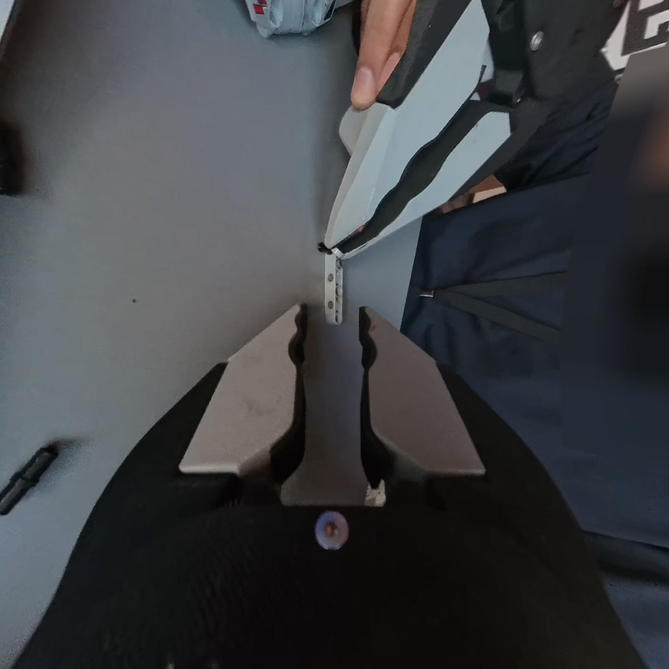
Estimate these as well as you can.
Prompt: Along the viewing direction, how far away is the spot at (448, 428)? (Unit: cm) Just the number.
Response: 7.3

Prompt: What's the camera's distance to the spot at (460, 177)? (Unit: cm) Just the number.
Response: 14.4

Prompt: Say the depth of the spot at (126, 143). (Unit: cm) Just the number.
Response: 9.1

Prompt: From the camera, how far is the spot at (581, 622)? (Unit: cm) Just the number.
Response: 4.2

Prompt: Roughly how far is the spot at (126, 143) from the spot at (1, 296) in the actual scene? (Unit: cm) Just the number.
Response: 5.8

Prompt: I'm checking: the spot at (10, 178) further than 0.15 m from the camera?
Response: No.

